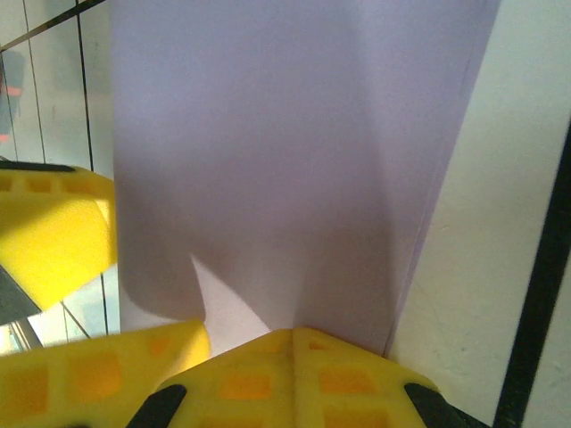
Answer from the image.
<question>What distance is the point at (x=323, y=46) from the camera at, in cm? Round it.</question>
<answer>8 centimetres</answer>
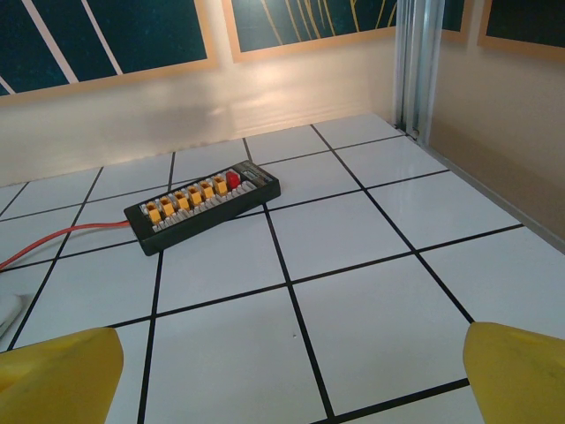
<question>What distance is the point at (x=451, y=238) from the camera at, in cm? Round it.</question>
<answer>28 centimetres</answer>
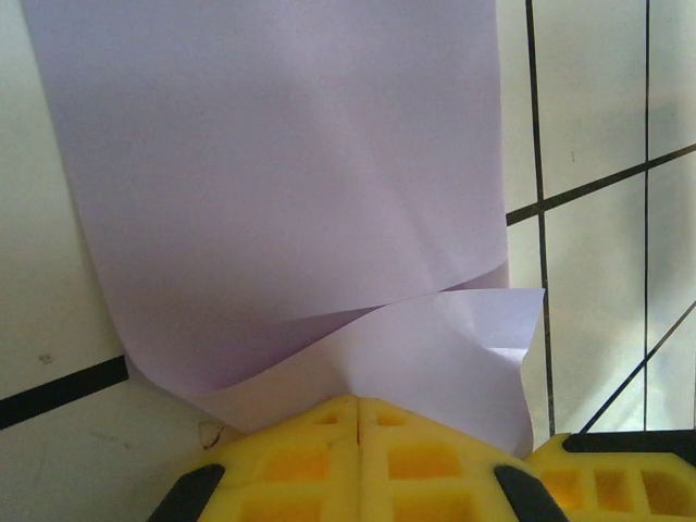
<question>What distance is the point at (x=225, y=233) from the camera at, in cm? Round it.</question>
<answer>7 centimetres</answer>
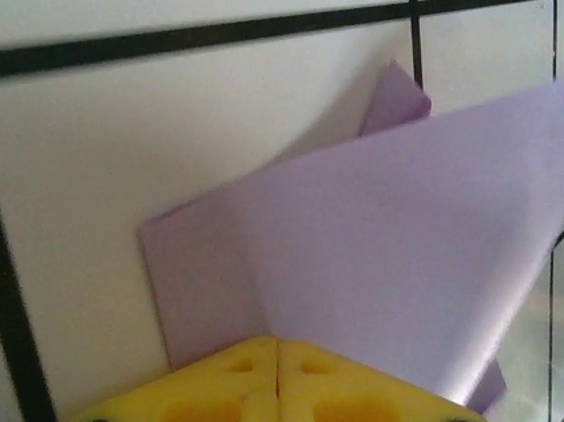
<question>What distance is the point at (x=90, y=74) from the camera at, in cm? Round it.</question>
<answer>7 centimetres</answer>
